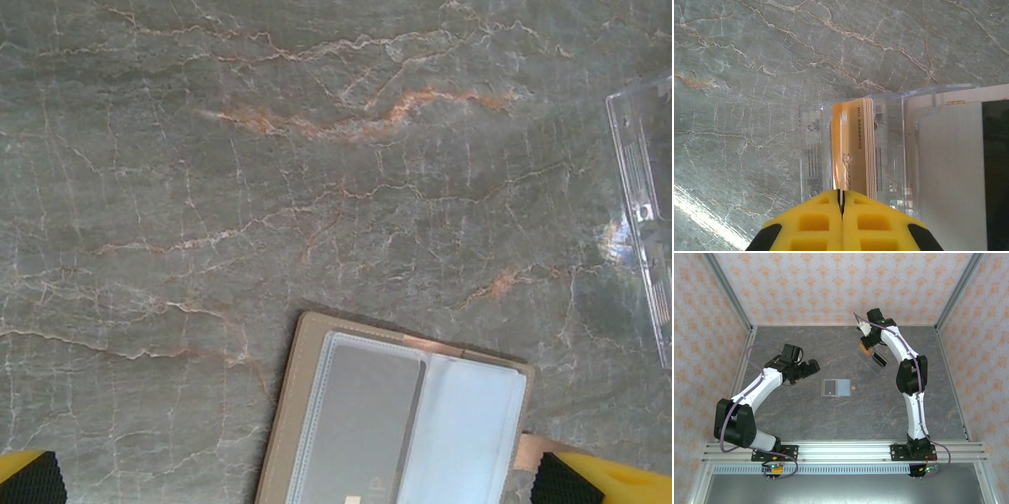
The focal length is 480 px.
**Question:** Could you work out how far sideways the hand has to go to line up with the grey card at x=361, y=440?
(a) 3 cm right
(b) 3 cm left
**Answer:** (a) 3 cm right

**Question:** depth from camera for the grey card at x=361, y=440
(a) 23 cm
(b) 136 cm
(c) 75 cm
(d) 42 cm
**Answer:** (a) 23 cm

